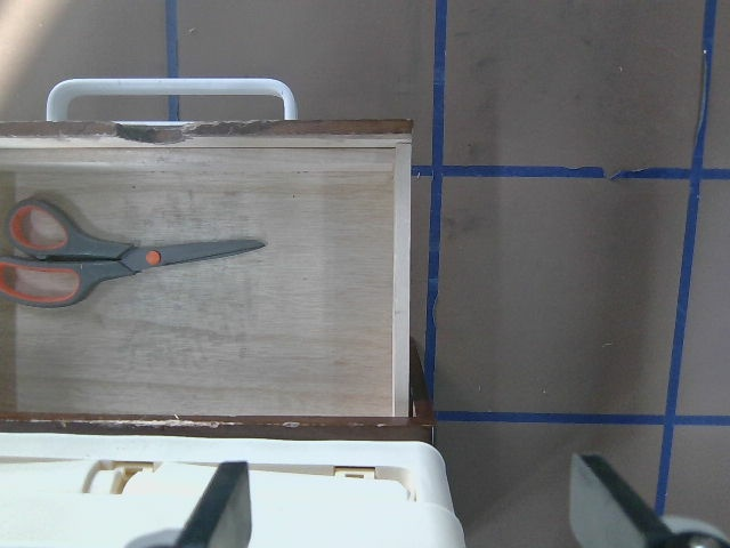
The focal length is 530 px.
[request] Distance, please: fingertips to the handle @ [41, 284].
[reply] Approx. 13.2 inches.
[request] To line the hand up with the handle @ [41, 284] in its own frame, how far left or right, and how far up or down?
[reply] Left 9.8 inches, then up 1.1 inches.
